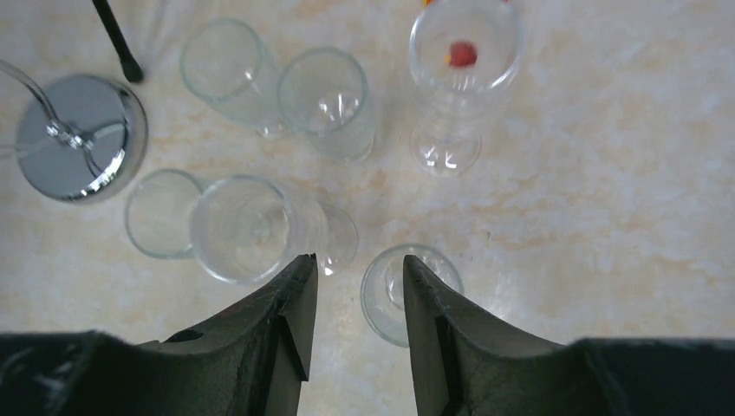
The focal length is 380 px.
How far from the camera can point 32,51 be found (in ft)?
1.466

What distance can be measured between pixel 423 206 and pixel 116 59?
39.2cm

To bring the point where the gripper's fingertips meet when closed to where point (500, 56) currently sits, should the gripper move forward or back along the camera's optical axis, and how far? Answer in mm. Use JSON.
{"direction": "forward", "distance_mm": 42}

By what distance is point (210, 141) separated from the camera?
0.402 meters

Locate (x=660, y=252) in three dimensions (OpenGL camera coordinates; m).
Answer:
(0.262, -0.038, -0.331)

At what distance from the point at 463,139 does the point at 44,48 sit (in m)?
0.504

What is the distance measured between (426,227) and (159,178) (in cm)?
23.2

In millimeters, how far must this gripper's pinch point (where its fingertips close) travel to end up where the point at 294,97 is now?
181

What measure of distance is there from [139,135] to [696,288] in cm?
56.3

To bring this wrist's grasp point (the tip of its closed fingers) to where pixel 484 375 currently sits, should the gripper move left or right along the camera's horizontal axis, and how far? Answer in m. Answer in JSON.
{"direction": "right", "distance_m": 0.019}

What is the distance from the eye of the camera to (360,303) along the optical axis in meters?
0.361

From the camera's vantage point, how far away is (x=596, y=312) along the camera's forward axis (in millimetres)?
332

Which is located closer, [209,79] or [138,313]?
[209,79]

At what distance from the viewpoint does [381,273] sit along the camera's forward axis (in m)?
0.361

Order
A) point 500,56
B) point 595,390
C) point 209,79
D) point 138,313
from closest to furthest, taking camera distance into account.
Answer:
point 595,390 → point 500,56 → point 209,79 → point 138,313

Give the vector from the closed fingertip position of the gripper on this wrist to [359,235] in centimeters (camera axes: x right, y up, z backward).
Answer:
(-0.4, -0.4, -22.0)

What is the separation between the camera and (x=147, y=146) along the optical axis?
412mm

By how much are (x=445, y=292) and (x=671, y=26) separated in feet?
1.371

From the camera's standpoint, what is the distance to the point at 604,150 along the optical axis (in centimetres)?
34.8

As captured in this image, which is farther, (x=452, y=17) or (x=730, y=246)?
(x=730, y=246)

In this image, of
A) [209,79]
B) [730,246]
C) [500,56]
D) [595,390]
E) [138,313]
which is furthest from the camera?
[138,313]

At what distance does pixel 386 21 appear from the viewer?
392 mm

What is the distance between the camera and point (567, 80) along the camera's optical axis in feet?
1.182

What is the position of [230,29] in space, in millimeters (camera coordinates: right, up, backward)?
(-106, 140, -288)

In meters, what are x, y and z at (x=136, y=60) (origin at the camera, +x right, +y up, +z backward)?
(-0.266, 0.173, -0.426)

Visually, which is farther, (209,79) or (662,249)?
(662,249)

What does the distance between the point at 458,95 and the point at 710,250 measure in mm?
300
